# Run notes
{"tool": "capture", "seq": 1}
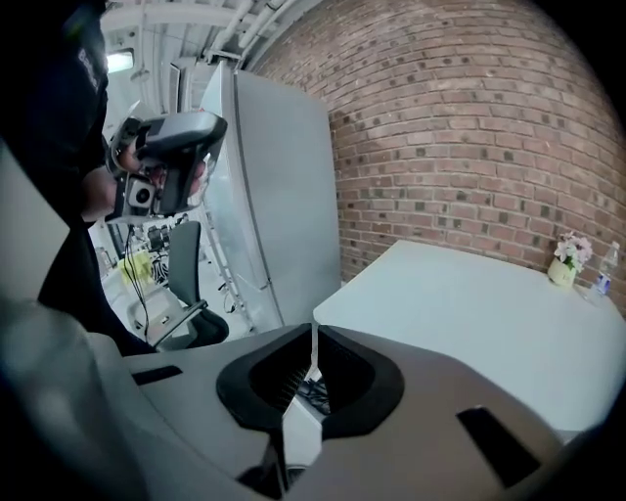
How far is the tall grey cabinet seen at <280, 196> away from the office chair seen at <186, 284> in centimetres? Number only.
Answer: 55.5
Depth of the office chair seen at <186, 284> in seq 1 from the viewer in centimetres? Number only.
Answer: 52.1
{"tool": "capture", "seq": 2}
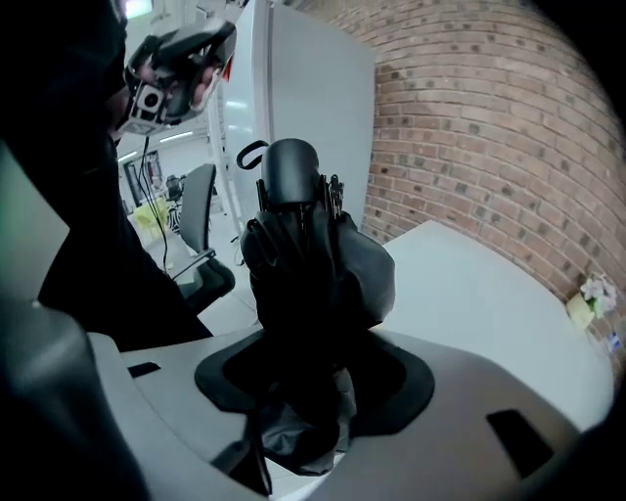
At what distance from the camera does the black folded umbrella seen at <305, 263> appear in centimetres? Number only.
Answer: 8.1
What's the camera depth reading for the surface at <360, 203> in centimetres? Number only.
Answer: 74.7
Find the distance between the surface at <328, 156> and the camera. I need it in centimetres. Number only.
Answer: 48.5
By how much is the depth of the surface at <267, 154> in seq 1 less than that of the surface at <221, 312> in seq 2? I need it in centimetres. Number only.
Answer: 45.6
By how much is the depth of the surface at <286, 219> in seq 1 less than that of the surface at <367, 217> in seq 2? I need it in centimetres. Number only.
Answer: 28.5
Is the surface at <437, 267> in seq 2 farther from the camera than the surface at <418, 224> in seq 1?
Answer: no
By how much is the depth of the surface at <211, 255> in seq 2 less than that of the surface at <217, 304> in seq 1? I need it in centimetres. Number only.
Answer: 73.0
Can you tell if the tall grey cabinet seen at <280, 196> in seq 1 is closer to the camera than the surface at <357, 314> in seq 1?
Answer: no
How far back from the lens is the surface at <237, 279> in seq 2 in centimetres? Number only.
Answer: 112.8
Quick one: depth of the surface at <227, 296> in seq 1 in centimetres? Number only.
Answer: 119.6
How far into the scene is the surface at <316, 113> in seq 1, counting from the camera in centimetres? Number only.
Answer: 56.3
